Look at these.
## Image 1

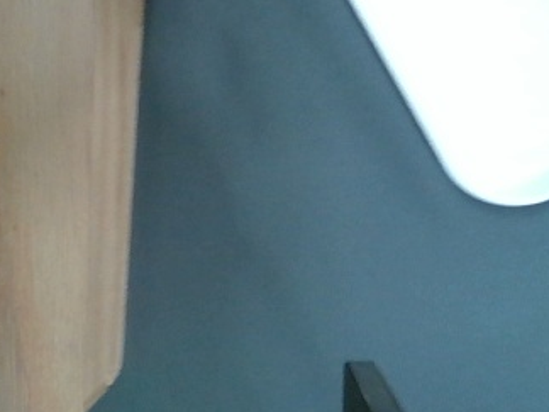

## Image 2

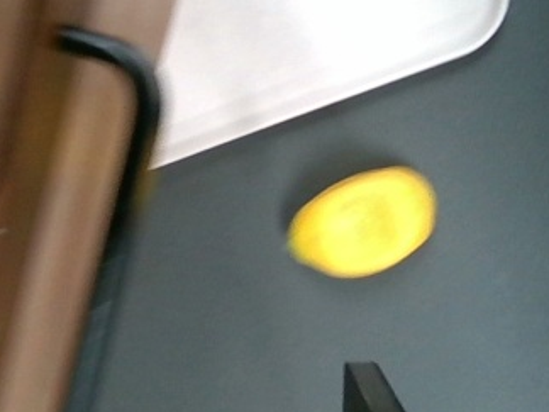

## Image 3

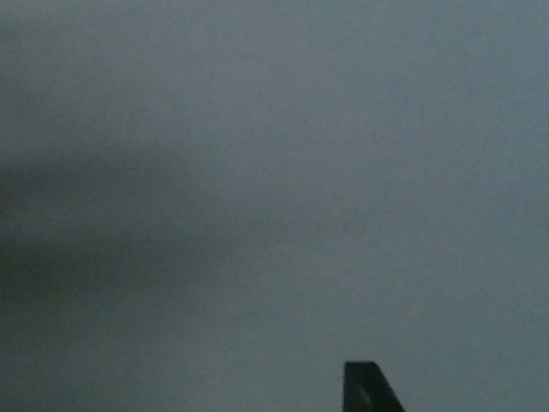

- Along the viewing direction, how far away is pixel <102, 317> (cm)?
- Approx. 58.9 cm.
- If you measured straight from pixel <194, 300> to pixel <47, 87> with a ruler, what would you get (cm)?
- Approx. 23.0 cm.
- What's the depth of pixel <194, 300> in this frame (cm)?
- Approx. 59.6 cm.
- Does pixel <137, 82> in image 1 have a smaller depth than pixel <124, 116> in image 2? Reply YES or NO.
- NO.
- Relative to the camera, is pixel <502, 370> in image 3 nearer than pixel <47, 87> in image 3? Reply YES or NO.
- NO.
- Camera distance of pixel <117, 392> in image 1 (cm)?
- Approx. 45.7 cm.
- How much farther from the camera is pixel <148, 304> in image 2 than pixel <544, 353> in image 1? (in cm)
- 8.1 cm.
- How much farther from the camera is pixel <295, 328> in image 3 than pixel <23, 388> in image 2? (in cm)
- 42.9 cm.
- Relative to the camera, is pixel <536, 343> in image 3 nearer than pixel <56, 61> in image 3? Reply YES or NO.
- NO.
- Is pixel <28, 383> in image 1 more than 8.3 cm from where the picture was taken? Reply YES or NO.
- YES.
